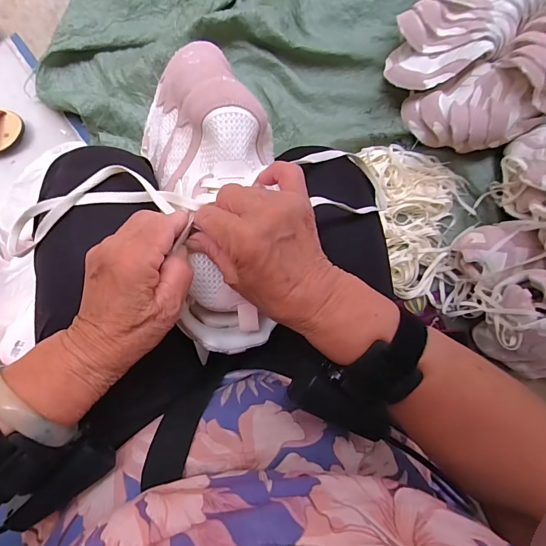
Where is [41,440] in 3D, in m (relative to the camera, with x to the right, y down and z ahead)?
(-0.134, 0.096, 0.208)

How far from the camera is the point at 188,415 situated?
0.980 feet

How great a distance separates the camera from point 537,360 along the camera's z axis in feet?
2.485

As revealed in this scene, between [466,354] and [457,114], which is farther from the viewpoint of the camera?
[457,114]

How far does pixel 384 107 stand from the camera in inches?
33.16

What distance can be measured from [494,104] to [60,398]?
2.796 feet

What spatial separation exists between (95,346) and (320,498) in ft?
0.511

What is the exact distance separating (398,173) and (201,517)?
75.8cm

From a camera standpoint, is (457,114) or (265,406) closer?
(265,406)

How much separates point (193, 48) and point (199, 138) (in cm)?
10.5

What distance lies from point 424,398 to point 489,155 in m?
0.791

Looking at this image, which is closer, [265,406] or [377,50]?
[265,406]

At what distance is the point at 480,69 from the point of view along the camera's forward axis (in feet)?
2.577

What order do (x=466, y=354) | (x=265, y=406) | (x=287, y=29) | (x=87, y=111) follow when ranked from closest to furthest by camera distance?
(x=466, y=354) → (x=265, y=406) → (x=87, y=111) → (x=287, y=29)

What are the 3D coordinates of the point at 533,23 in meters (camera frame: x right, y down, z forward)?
(0.467, -0.457, 0.748)

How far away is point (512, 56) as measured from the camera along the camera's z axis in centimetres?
73.2

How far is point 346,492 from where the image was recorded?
0.742 ft

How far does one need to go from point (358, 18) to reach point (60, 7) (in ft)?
2.012

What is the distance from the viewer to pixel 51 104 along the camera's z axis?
2.141ft

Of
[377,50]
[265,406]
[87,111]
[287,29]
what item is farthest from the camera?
[377,50]

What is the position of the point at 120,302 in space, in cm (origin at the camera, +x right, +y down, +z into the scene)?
(-9.5, 1.8, 22.6)

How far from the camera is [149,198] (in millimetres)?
294

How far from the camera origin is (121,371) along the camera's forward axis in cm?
24.0
